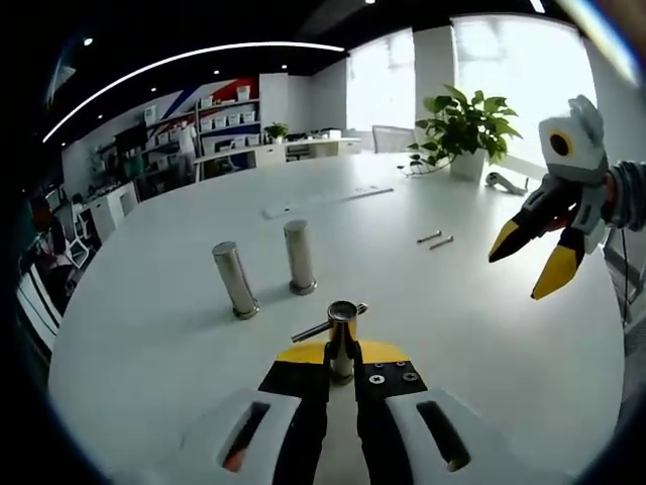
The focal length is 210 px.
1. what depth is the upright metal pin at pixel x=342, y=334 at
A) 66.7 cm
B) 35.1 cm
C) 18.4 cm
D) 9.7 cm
D
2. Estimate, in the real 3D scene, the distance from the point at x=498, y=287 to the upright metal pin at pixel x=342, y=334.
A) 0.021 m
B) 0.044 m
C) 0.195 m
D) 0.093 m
C
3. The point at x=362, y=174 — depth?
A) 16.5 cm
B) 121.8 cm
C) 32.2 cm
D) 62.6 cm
D
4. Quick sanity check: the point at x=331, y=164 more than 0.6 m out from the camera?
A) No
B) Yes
B
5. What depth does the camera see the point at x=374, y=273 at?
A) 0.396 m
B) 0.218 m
B
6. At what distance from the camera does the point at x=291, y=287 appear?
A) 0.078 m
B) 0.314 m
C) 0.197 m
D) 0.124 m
C
